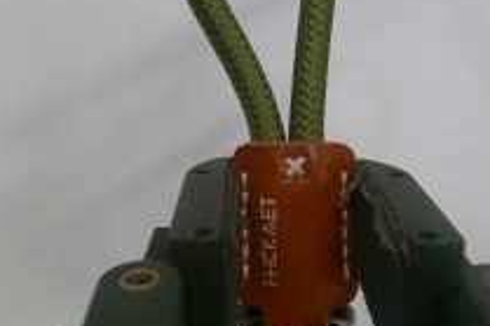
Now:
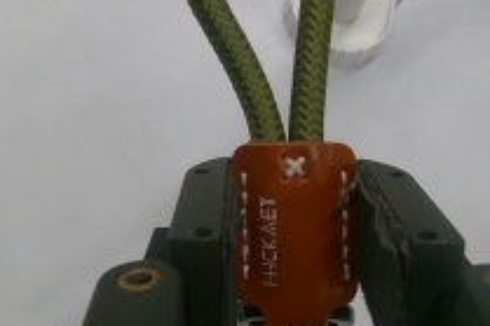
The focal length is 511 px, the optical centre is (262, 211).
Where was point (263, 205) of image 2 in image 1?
moved
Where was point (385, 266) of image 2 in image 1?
on the gripper
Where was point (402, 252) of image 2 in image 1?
on the gripper
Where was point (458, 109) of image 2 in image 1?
out of view
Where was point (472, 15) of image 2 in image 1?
out of view
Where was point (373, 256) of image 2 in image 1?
on the gripper
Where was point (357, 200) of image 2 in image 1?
on the gripper
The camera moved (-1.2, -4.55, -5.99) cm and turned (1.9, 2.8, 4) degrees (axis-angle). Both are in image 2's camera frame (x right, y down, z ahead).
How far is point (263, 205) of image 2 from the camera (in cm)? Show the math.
Match in image 1: it moved, so can't triangulate
Estimated depth ≈ 10.5 cm
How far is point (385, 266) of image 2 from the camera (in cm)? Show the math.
Match in image 1: it moves with the camera, so can't triangulate
Estimated depth ≈ 8.8 cm
